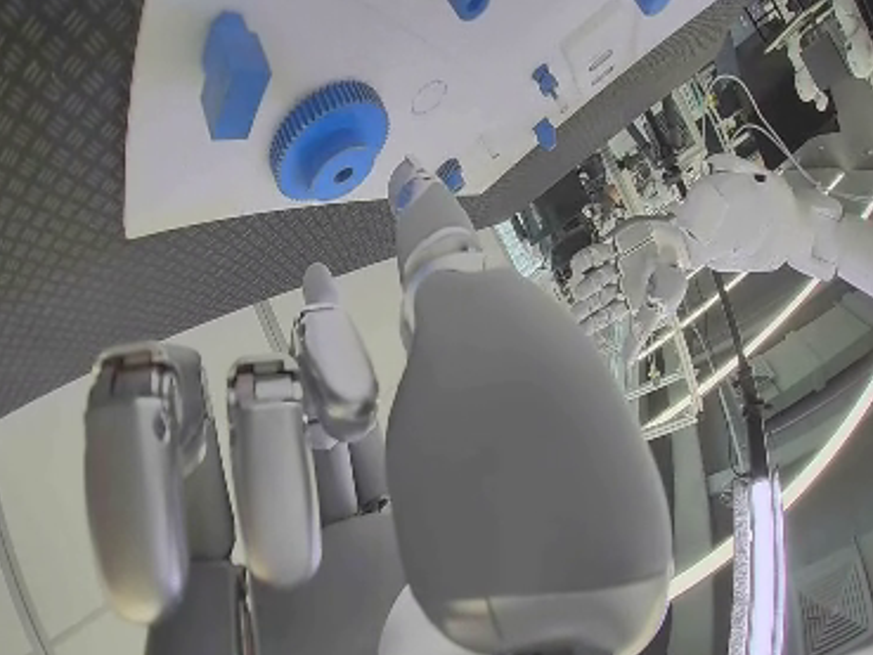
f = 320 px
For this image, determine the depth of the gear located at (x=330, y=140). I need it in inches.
about 4.8 inches

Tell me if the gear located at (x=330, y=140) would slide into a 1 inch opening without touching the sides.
no

